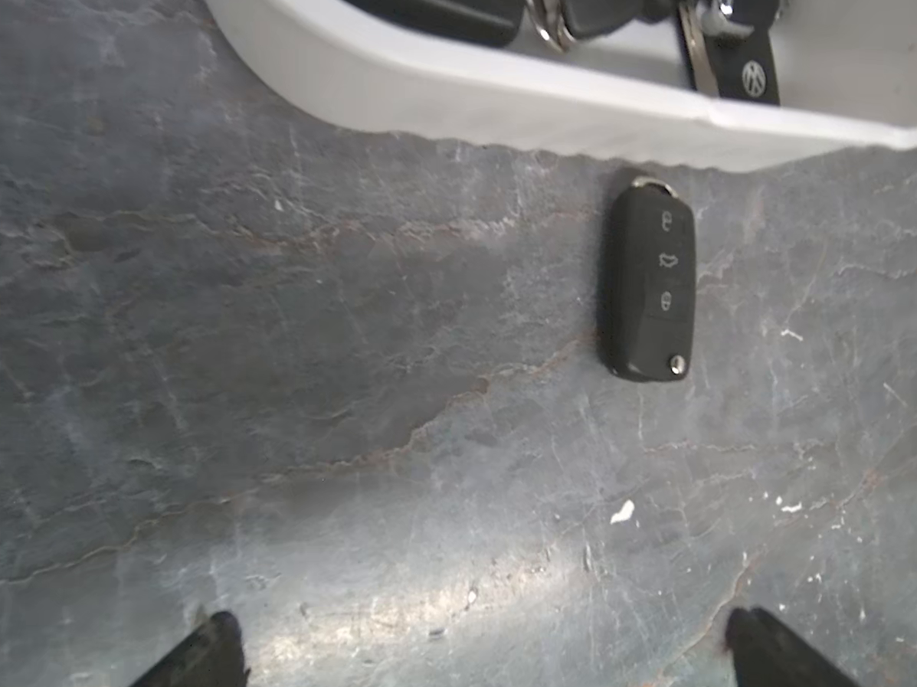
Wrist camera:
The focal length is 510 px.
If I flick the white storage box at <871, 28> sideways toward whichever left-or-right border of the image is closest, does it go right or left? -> right
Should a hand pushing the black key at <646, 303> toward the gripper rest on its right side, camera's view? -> yes
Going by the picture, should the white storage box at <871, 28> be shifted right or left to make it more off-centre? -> right
